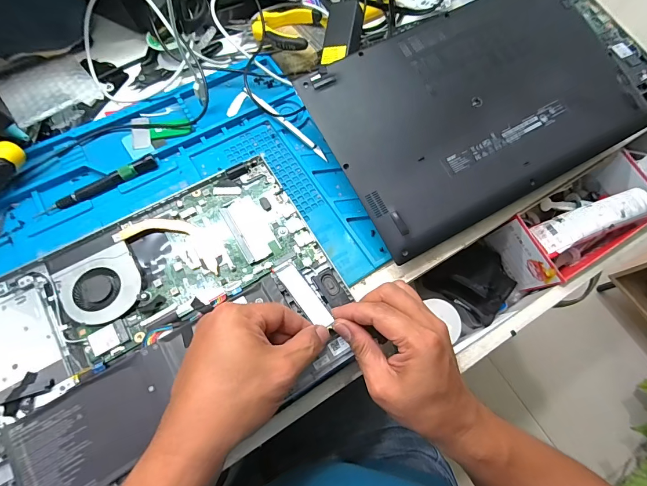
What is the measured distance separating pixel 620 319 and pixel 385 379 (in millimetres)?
1218

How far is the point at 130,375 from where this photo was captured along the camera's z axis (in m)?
0.313

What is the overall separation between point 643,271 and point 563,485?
1.021 meters

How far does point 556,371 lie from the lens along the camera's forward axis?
1040mm

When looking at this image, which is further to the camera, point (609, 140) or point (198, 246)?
point (609, 140)

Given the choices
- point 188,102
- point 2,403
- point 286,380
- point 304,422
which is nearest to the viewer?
point 286,380

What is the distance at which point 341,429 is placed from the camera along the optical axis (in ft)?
1.601

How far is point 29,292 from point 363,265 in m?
0.319

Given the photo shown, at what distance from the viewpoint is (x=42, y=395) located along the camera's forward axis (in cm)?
31.3

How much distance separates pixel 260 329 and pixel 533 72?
0.420 meters

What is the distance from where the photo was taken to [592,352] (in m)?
1.050

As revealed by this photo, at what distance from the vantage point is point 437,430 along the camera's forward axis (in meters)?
0.273

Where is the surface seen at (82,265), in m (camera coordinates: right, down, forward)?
(-0.229, 0.022, 0.349)

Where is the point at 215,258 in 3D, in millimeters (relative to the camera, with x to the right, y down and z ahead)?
(-106, 16, 352)

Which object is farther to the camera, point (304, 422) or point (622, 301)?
point (622, 301)

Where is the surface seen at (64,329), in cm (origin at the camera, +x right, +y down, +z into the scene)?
(-23.4, 7.9, 33.1)

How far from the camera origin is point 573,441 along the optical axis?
0.955m

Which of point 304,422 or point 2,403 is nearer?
point 2,403

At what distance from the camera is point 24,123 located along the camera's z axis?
41.6 cm

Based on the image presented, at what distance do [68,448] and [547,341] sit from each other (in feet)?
3.997

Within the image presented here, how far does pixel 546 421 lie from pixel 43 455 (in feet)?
3.838

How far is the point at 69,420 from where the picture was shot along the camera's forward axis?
299 millimetres

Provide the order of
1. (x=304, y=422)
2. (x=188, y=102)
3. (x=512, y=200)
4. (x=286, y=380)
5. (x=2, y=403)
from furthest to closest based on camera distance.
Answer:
(x=304, y=422) > (x=188, y=102) > (x=512, y=200) > (x=2, y=403) > (x=286, y=380)
